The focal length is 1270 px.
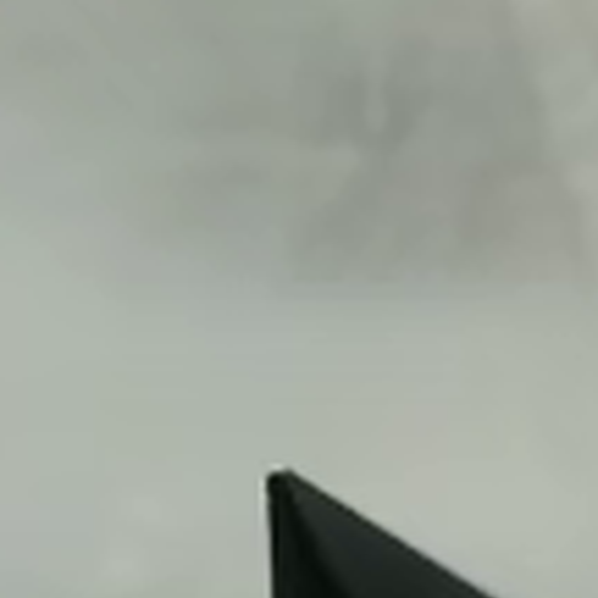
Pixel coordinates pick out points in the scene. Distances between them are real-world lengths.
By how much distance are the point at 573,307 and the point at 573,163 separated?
0.022m

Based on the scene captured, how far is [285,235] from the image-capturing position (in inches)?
8.59

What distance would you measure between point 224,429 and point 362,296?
0.041 meters

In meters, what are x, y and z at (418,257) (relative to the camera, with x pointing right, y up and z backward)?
(0.019, 0.007, -0.208)

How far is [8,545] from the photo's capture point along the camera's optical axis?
27.4 centimetres

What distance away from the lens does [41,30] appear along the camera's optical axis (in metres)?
0.225

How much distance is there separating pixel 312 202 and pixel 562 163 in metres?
0.041

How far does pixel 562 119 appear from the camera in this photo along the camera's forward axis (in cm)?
19.1

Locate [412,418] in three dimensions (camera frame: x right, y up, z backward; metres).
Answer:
(0.019, -0.020, -0.219)

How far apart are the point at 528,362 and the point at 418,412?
0.071 ft

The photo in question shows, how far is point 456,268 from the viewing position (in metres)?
0.206

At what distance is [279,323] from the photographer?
224 mm

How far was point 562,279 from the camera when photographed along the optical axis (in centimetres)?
20.0

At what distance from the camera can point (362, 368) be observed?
220 mm

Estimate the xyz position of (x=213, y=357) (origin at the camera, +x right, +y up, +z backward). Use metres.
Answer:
(-0.016, -0.011, -0.232)

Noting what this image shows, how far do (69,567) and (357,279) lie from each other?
0.100 metres

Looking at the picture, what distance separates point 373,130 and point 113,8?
0.051 meters

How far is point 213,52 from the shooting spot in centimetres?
21.2
